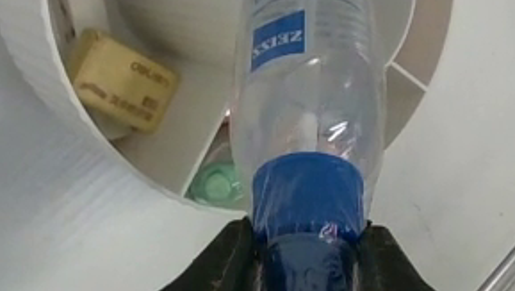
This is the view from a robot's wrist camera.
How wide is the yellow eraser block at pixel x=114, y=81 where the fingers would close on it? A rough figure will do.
approximately 22 millimeters

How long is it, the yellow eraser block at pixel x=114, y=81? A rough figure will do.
approximately 34 millimeters

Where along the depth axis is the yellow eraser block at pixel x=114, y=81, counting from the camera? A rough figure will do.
approximately 223 millimeters

